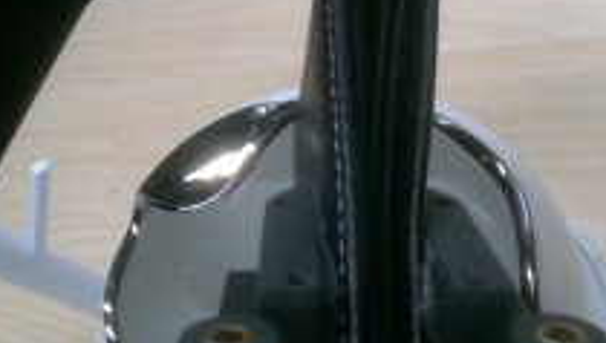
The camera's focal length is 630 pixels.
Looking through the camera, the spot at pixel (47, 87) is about 56.1 centimeters away.
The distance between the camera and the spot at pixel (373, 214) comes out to 8.9 centimeters.
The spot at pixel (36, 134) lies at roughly 52.9 centimeters from the camera.
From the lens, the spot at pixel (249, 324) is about 7.4 centimeters away.
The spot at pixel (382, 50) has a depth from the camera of 9.6 centimeters.
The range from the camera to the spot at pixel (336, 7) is 9.5 centimeters.
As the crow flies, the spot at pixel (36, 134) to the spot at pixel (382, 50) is 49.4 centimeters.
